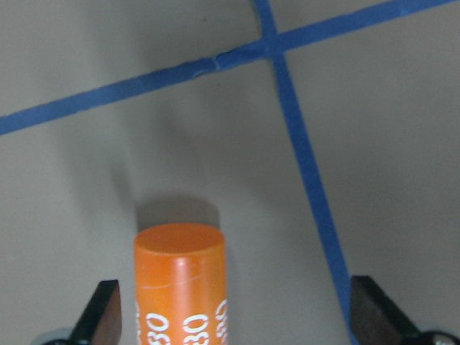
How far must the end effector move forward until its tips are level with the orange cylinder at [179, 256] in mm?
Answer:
12 millimetres.
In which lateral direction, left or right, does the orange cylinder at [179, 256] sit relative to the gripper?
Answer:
Left.
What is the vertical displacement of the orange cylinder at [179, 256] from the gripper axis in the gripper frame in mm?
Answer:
Up by 9 millimetres.
